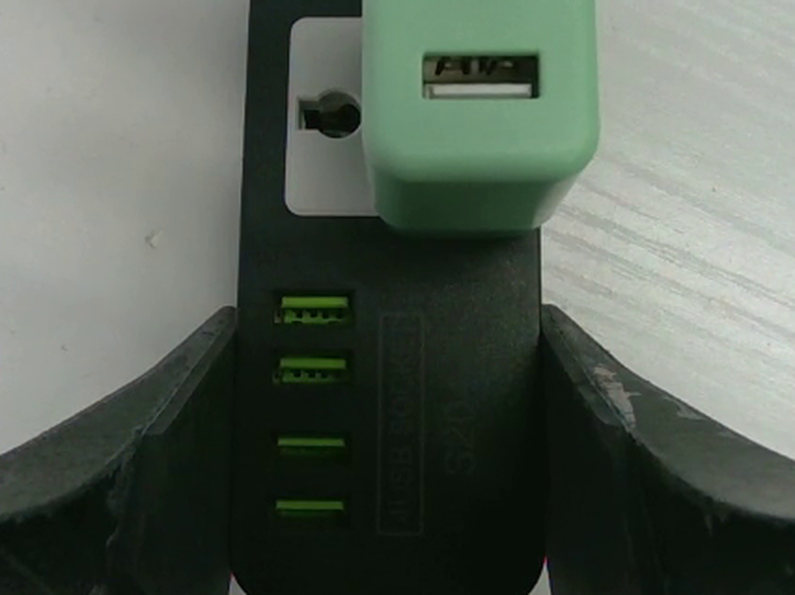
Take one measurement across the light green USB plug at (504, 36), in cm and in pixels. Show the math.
Actual size ≈ 2.4 cm
Endpoints: (364, 36), (594, 36)
Size in the image = 594 - 364 = 230 px
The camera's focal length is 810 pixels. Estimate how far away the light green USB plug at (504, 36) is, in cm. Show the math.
Distance from the camera = focal length · actual size / size in the image = 810 · 2.4 / 230 = 8.5 cm
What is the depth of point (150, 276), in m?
0.160
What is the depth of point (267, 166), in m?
0.131
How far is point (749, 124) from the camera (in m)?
0.161
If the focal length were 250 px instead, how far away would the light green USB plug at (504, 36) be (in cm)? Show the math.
Distance from the camera = focal length · actual size / size in the image = 250 · 2.4 / 230 = 2.6 cm
